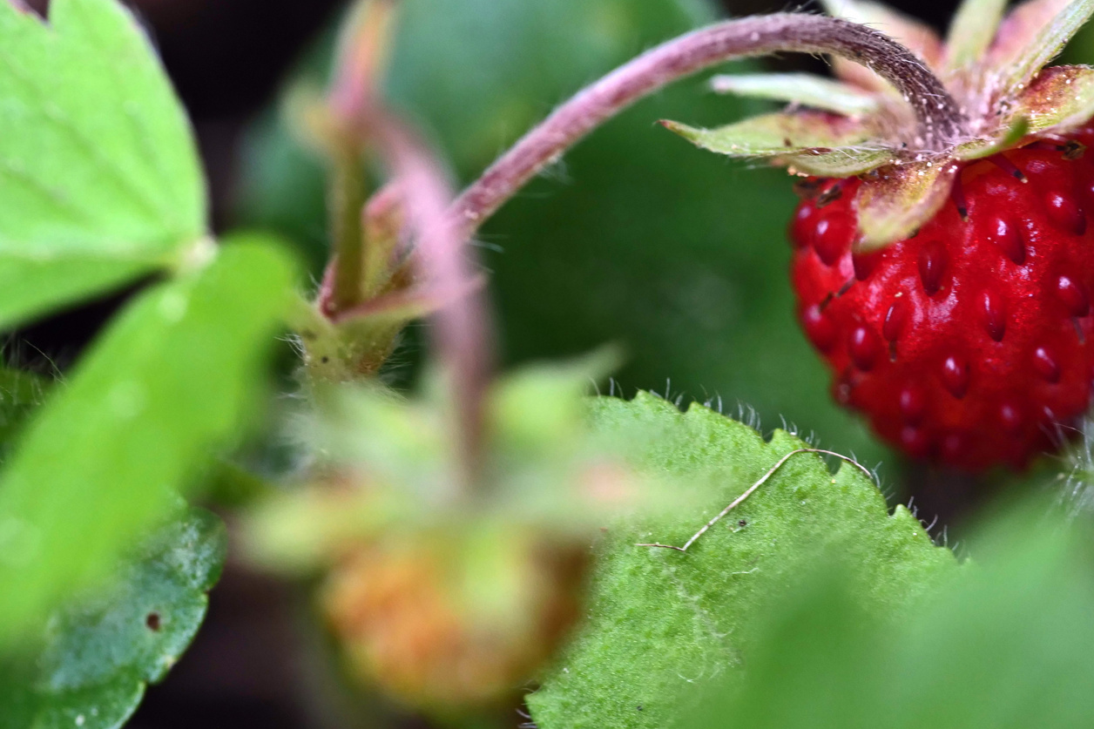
depth of the green calyx seen at (x=967, y=72)
70 mm.

What distance is the curved stem seen at (x=698, y=59) from the camera at?
62 mm.

Estimate depth: the red strawberry seen at (x=964, y=219).
67 mm.

what depth is point (x=734, y=535) at
64 mm.

